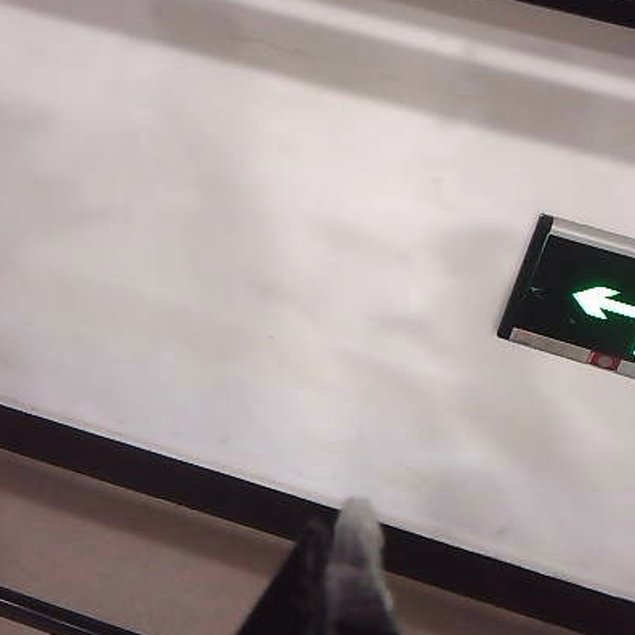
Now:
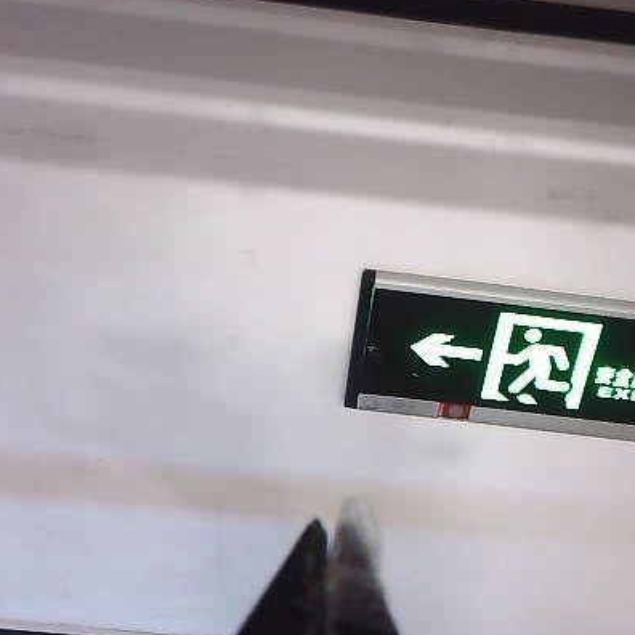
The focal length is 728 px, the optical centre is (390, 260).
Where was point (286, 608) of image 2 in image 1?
on the gripper
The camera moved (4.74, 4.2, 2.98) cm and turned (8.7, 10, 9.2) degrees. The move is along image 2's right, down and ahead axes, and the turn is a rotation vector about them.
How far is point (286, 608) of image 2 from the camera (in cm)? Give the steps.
Match in image 1: it moves with the camera, so can't triangulate
Estimated depth ≈ 8.4 cm
